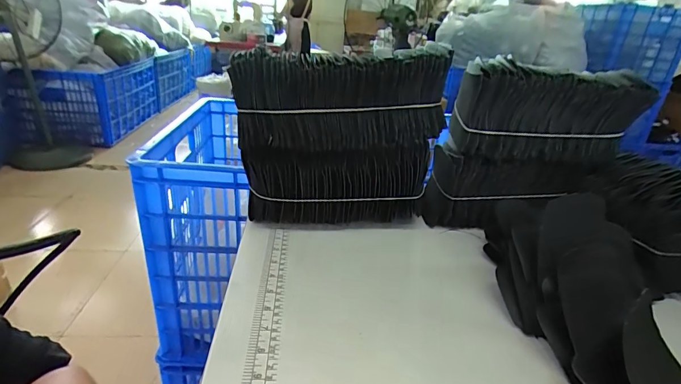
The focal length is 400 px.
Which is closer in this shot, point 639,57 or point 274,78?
point 274,78

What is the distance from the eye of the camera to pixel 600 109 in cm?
45.5

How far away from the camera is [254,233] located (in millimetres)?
501

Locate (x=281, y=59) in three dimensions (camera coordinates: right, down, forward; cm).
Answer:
(-6.5, -14.4, 43.1)

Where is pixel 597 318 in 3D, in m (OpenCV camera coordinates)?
(0.218, 0.107, 0.334)

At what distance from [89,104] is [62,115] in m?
0.166

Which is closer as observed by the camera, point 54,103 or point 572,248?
point 572,248

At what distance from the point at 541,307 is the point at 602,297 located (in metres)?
0.049

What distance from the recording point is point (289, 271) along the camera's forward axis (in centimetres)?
43.4

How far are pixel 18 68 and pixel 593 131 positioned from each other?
8.871 feet

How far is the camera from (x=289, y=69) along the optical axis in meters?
0.423

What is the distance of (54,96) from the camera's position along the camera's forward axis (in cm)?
232.6

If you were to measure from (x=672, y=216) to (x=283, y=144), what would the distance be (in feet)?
1.369

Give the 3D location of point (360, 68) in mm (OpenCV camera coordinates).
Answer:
(22, -135, 431)

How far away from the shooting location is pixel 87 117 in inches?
95.91

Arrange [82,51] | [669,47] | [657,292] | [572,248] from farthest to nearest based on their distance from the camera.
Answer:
[82,51]
[669,47]
[657,292]
[572,248]

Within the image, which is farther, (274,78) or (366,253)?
(366,253)

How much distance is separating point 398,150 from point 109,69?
2596 mm

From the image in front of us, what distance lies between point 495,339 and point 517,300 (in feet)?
0.151

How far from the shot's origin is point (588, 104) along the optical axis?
452 millimetres

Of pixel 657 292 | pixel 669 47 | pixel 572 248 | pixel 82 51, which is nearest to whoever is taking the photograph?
pixel 572 248

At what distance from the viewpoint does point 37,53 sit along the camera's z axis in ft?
7.428

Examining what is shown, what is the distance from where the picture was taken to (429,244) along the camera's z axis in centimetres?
50.1
